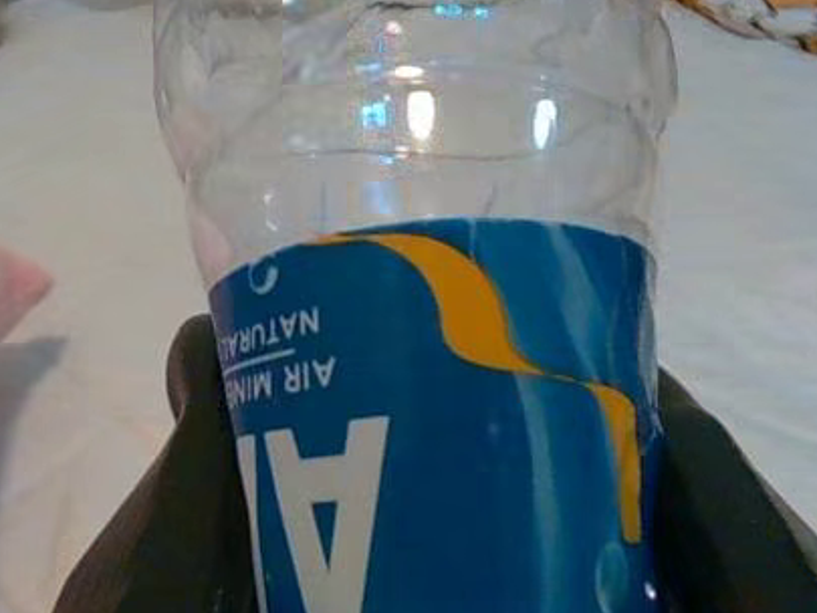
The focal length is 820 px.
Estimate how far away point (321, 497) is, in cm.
6.2
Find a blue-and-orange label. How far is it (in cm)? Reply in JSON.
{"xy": [438, 380], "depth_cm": 6.0}
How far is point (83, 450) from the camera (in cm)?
33.9
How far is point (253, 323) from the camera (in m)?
0.067
